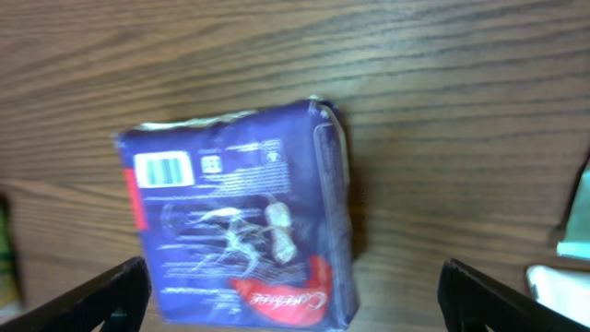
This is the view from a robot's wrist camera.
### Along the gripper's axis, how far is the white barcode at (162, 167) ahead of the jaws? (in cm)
7.3 centimeters.

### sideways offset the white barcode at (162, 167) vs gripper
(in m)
Left 0.070 meters.

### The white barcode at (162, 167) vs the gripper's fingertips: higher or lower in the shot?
Higher.

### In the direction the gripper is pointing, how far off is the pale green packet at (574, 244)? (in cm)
6.2 centimeters.

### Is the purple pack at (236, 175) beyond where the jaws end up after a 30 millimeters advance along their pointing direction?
Yes.

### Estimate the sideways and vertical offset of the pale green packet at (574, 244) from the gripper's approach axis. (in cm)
Right 15.8 centimeters, down 3.9 centimeters.

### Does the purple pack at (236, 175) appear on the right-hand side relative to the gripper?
No.

